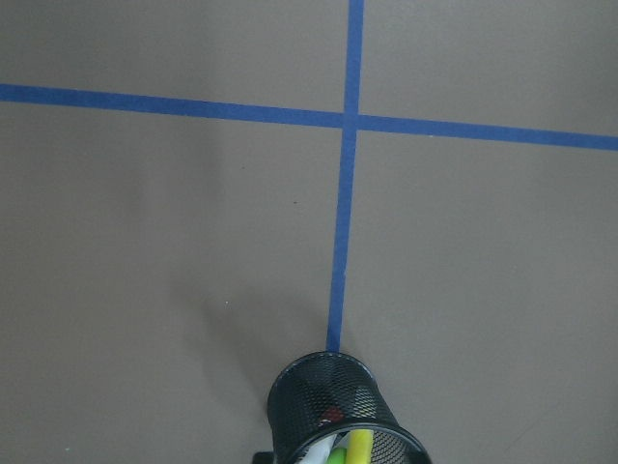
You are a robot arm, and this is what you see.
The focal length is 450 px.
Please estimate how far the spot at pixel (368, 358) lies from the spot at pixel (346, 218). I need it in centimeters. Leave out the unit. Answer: 10.3
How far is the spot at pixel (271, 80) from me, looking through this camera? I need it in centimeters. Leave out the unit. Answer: 28.5
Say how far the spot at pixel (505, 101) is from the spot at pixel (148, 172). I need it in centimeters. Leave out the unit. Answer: 24.2
